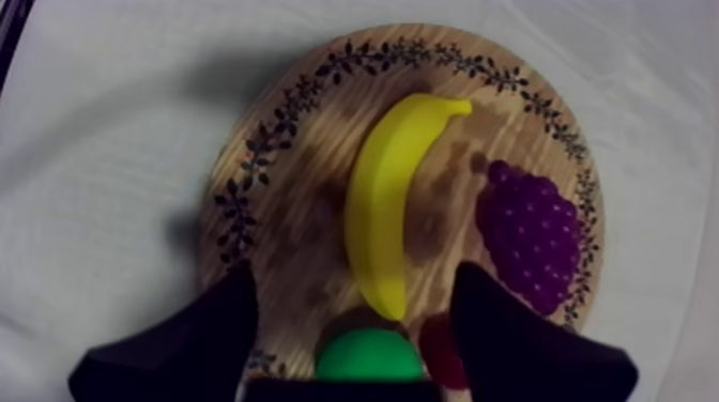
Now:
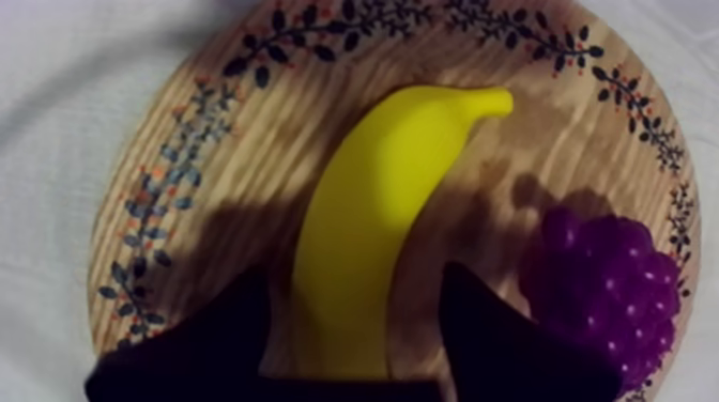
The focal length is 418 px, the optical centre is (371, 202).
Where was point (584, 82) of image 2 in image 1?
[515, 100]
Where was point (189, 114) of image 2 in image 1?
[294, 93]
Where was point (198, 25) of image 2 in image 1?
[298, 44]
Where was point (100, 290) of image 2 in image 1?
[215, 197]
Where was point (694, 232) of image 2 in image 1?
[598, 204]
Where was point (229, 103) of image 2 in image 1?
[317, 90]
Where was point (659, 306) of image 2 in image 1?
[566, 229]
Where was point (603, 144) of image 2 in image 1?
[528, 138]
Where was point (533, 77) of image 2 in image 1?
[484, 95]
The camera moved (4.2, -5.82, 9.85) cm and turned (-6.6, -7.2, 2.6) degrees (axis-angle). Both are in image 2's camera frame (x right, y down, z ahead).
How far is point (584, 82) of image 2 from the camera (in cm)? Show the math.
Same point in image 1: (515, 100)
Lens distortion: too large to triangulate
Depth by eye ~ 15.5 cm
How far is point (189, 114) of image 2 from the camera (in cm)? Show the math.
Same point in image 1: (294, 93)
Lens distortion: too large to triangulate
Depth by eye ~ 12.8 cm
